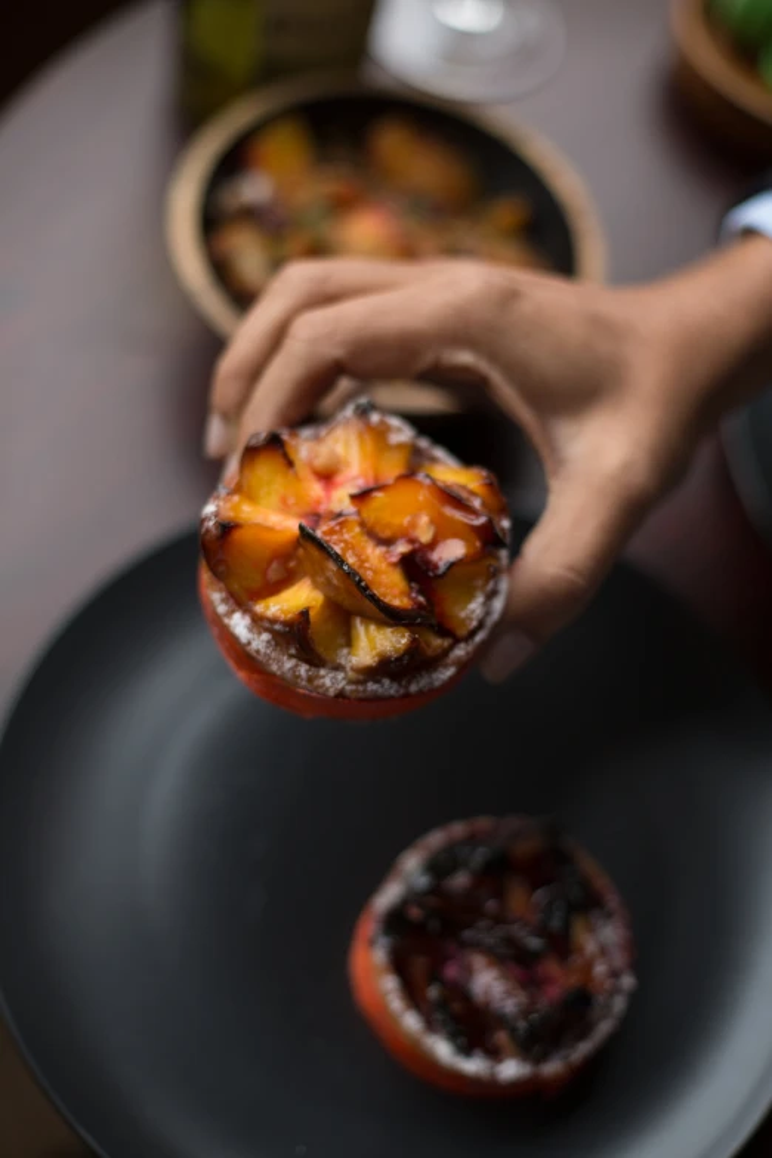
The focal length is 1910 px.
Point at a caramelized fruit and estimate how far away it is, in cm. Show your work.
Location: (352, 565)
Opposite edges: (201, 583), (503, 544)
Apparent span = √((503 - 201)² + (583 - 544)²) = 305 px
Physical span ≈ 8.1 cm
Depth = focal length · physical span / apparent span = 1910 · 8.1 / 305 = 50.7 cm
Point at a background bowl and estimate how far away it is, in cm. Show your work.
Location: (354, 117)
Opposite edges: (173, 179), (576, 176)
Apparent span = √((576 - 173)² + (179 - 176)²) = 403 px
Physical span ≈ 15.0 cm
Depth = focal length · physical span / apparent span = 1910 · 15.0 / 403 = 71.1 cm
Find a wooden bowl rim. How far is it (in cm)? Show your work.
Location: (343, 86)
Opposite edges: (169, 193), (574, 169)
Apparent span = √((574 - 169)² + (193 - 169)²) = 406 px
Physical span ≈ 14.7 cm
Depth = focal length · physical span / apparent span = 1910 · 14.7 / 406 = 69.2 cm
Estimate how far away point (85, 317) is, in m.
0.701
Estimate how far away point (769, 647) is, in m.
0.667
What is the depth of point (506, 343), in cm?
59.1
